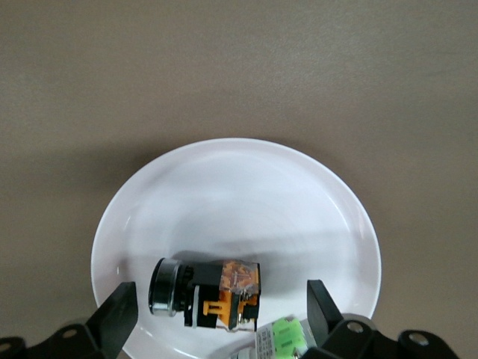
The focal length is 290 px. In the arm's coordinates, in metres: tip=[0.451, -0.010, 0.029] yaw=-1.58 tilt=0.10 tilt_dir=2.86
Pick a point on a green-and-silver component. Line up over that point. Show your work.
Green-and-silver component: pixel (279, 336)
Going straight down, the gripper lands at: (222, 276)
Offset right in the picture ≈ 0.036 m
Offset up in the picture ≈ -0.052 m
Picture right, in the arm's axes = (cos(yaw), sin(yaw)) = (cos(-1.58), sin(-1.58)) = (-0.009, -1.000)
Picture up, in the arm's axes = (-sin(yaw), cos(yaw)) = (1.000, -0.009)
Move = offset right × picture right + offset up × picture up = 0.036 × (-0.009, -1.000) + (-0.052) × (1.000, -0.009) = (-0.052, -0.036) m
New position = tip + move = (0.451, -0.010) + (-0.052, -0.036) = (0.399, -0.046) m
Length of the move = √((-0.052)² + (-0.036)²) = 0.063 m
Lined up before moving (within 0.02 m)? 0.063 ≥ 0.02, so no
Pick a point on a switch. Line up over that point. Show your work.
Switch: pixel (210, 292)
Going straight down, the gripper lands at: (222, 276)
Offset right in the picture ≈ -0.007 m
Offset up in the picture ≈ -0.006 m
Picture right, in the arm's axes = (cos(yaw), sin(yaw)) = (cos(-1.58), sin(-1.58)) = (-0.009, -1.000)
Picture up, in the arm's axes = (-sin(yaw), cos(yaw)) = (1.000, -0.009)
Move = offset right × picture right + offset up × picture up = -0.007 × (-0.009, -1.000) + (-0.006) × (1.000, -0.009) = (-0.006, 0.007) m
New position = tip + move = (0.451, -0.010) + (-0.006, 0.007) = (0.445, -0.003) m
Length of the move = √((-0.006)² + 0.007²) = 0.009 m
Lined up before moving (within 0.02 m)? 0.009 < 0.02, so yes
